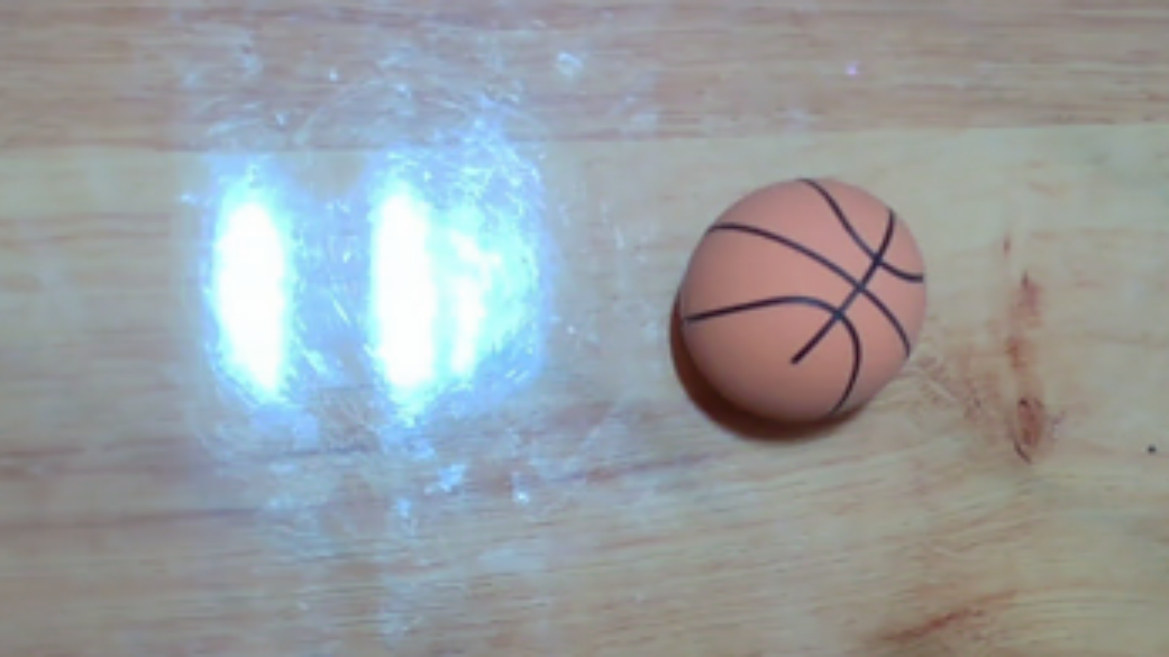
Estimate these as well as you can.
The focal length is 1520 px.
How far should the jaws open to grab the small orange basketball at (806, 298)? Close to 2.3 inches.
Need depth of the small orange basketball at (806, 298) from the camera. Looks like 14.4 inches.
